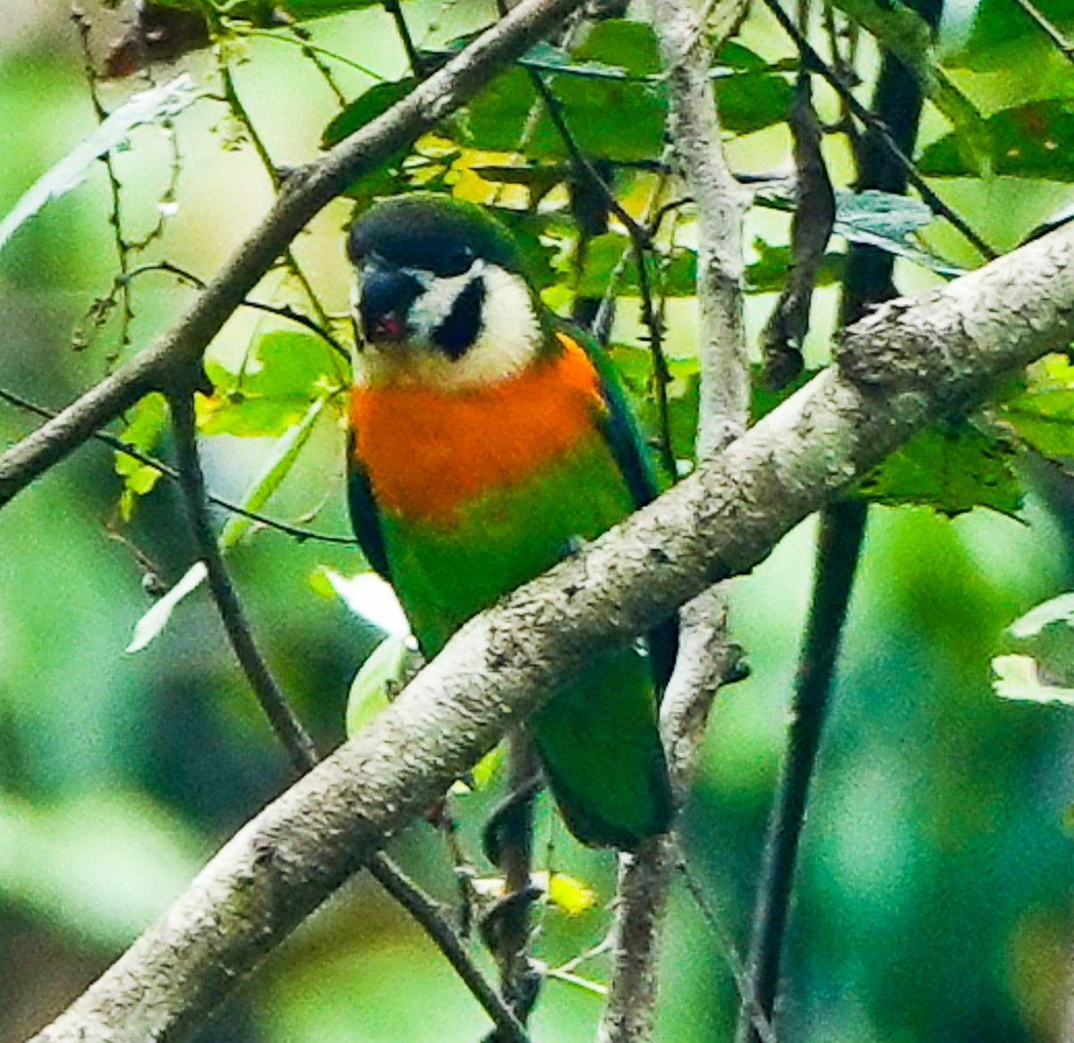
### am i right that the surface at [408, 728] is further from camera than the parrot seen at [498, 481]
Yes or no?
No

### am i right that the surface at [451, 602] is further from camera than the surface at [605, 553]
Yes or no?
Yes

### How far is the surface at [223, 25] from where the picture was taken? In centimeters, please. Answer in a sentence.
It's 68.0 cm away.

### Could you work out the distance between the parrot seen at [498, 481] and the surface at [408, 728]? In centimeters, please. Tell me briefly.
~19.2 cm

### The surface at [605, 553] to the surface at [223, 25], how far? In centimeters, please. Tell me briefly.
Around 16.6 cm.

